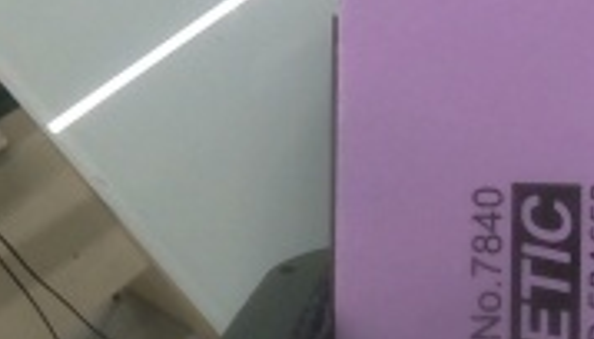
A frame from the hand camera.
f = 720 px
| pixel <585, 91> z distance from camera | 8.3 cm |
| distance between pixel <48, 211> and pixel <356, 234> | 136.5 cm |
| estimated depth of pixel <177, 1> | 11.6 cm |
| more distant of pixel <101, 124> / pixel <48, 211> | Pixel <48, 211> |
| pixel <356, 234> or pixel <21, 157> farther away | Pixel <21, 157> |
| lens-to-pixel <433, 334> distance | 8.2 cm |
